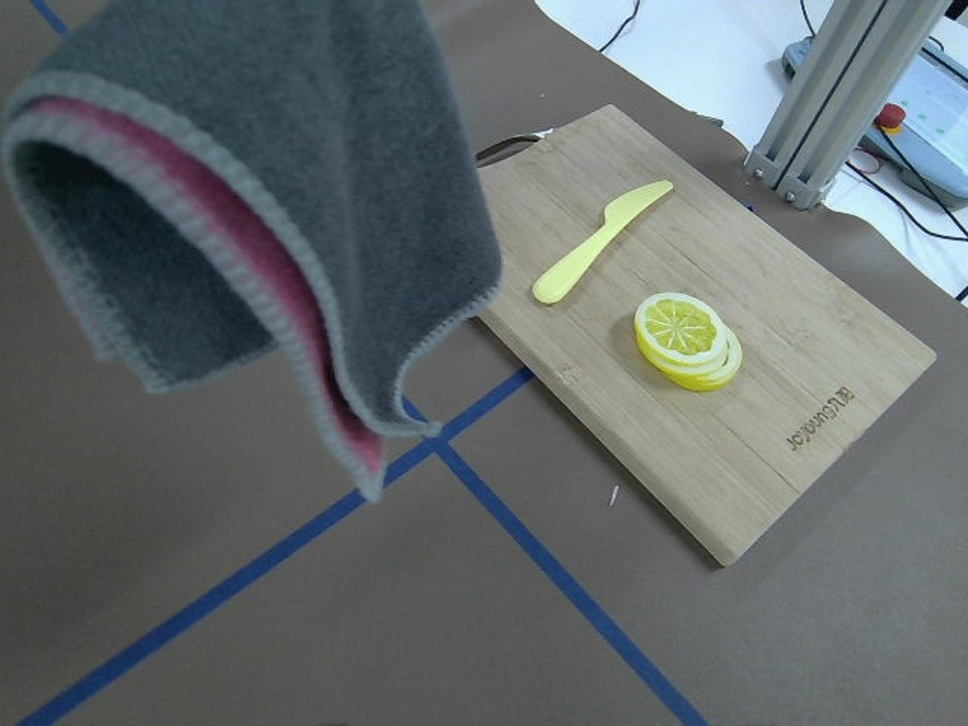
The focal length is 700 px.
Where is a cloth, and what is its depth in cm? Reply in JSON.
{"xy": [244, 180], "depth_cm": 13.3}
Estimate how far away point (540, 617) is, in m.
0.373
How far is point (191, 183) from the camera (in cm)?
13.0
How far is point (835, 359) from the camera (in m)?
0.480
